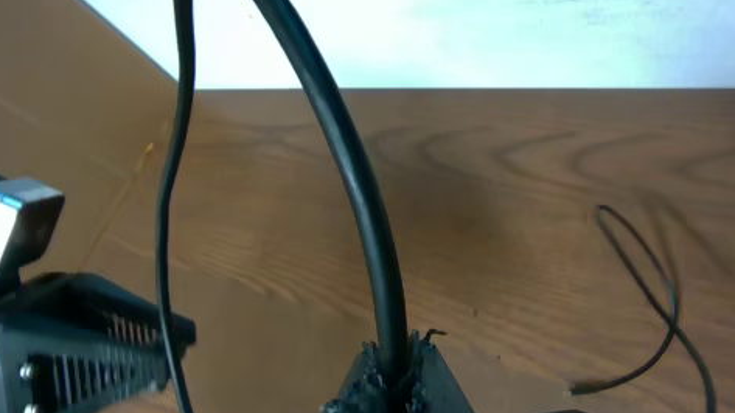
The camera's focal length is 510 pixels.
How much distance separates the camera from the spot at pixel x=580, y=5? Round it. 20 in
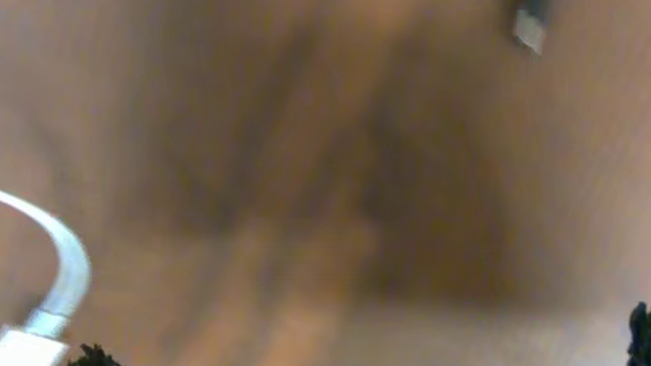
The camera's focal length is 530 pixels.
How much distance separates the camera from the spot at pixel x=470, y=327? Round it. 5 in
